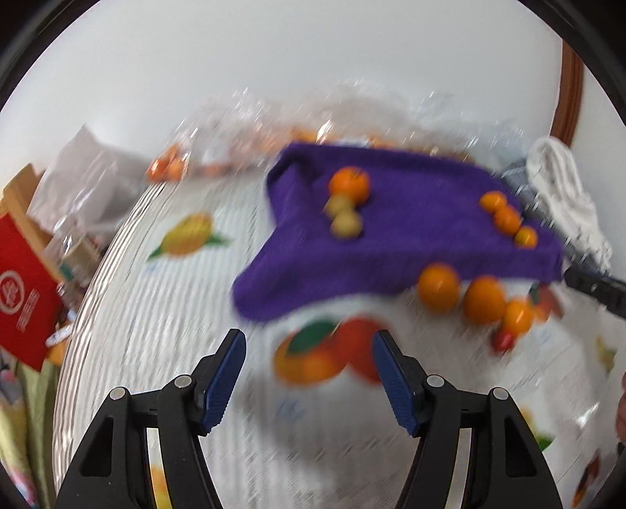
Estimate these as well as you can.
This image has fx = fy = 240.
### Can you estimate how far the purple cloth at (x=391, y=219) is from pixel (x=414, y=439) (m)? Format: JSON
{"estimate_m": 0.198}

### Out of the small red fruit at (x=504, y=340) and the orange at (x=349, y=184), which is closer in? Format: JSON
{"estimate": "small red fruit"}

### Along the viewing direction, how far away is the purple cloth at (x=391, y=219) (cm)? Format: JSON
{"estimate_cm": 23.1}

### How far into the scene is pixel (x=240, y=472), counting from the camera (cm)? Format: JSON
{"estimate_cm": 9.4}

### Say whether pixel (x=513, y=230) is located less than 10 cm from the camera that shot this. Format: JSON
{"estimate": false}

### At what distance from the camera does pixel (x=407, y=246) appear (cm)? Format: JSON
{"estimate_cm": 16.0}

